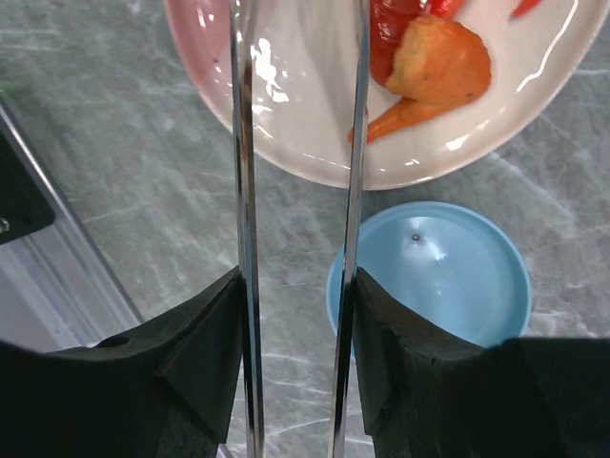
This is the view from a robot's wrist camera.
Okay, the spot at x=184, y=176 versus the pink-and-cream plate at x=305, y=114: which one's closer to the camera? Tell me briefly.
The pink-and-cream plate at x=305, y=114.
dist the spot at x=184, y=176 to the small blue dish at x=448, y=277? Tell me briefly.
Just about 7.1 in.
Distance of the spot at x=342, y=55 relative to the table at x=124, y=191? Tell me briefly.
Looks like 6.8 in.
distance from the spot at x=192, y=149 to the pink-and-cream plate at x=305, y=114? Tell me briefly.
Somewhere around 3.1 in.
